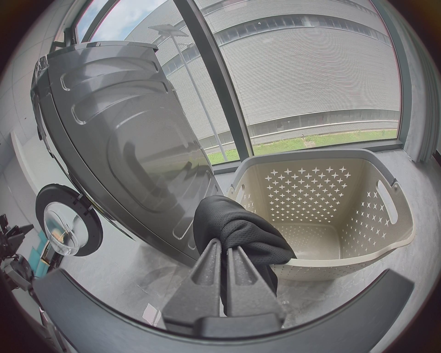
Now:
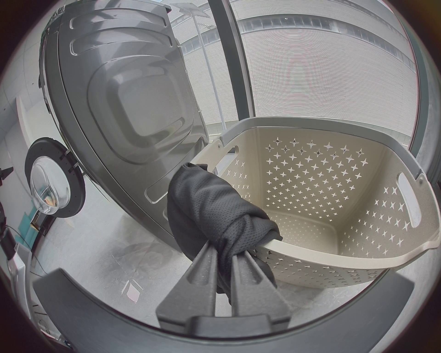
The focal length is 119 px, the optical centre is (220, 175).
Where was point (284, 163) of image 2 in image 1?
[281, 187]
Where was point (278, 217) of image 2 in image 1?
[284, 227]
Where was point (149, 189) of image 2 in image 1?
[176, 229]
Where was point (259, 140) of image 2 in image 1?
[258, 174]
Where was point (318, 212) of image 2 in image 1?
[317, 218]
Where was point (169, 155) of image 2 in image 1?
[185, 196]
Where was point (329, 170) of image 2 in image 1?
[319, 186]
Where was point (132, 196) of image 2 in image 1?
[164, 238]
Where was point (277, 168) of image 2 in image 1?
[276, 192]
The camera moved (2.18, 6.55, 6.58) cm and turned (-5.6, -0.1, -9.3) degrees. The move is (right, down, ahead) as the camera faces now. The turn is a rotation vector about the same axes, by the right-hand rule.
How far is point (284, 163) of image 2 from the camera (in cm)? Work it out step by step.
In image 1: (281, 187)
Lens distortion: too large to triangulate
Depth ~ 28.7 cm
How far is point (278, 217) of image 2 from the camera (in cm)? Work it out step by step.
In image 1: (284, 227)
Lens distortion: too large to triangulate
Depth ~ 40.6 cm
